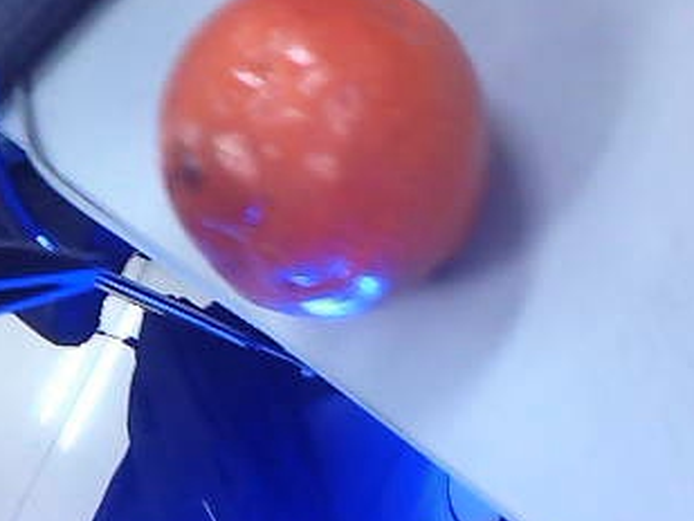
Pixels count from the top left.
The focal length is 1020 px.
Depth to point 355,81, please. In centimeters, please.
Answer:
20.5 centimetres or so.
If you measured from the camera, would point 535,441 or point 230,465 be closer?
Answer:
Point 535,441, it seems.
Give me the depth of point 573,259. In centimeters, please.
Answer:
Approximately 23.3 centimetres.
